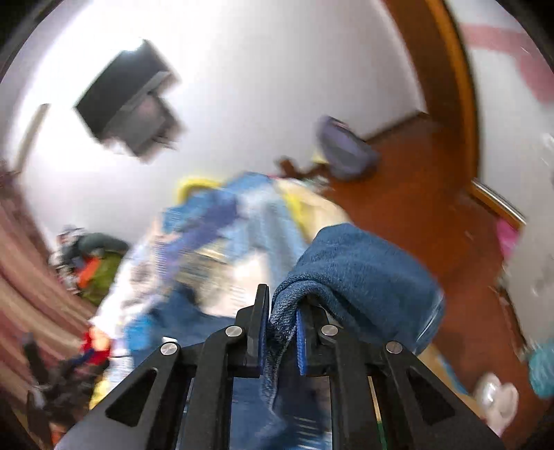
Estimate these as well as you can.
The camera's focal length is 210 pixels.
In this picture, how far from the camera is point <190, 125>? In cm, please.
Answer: about 126.2 cm
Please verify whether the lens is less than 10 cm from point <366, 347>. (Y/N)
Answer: Y
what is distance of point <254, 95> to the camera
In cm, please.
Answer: about 123.8 cm
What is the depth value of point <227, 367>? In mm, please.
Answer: about 61 mm
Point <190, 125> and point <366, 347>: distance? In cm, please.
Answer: about 158.0 cm
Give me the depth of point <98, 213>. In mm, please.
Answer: about 1394 mm
